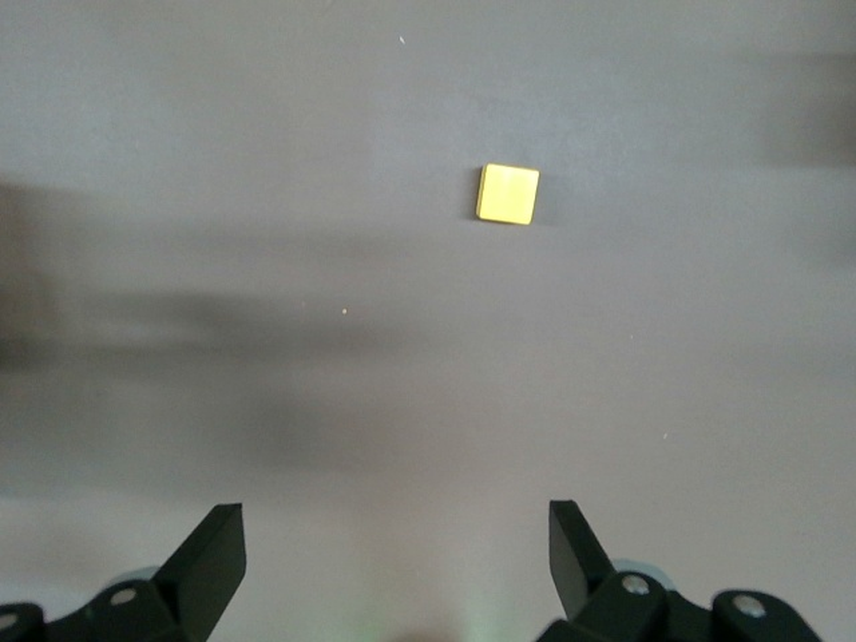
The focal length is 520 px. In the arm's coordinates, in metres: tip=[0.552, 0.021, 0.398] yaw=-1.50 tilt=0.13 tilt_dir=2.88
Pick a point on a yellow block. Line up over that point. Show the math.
Yellow block: at (506, 193)
Spot straight below the gripper: (433, 288)
Error right in the picture ≈ 0.070 m
Error up in the picture ≈ 0.097 m
Picture right, in the arm's axes = (cos(yaw), sin(yaw)) = (cos(-1.50), sin(-1.50)) = (0.071, -0.997)
Picture up, in the arm's axes = (-sin(yaw), cos(yaw)) = (0.997, 0.071)
Move = error right × picture right + error up × picture up = 0.070 × (0.071, -0.997) + 0.097 × (0.997, 0.071) = (0.102, -0.063) m
Target = tip + move = (0.552, 0.021) + (0.102, -0.063) = (0.654, -0.042) m
Length of the move = √(0.102² + (-0.063)²) = 0.120 m
Lined up before the move (within 0.02 m)? 0.120 ≥ 0.02, so no
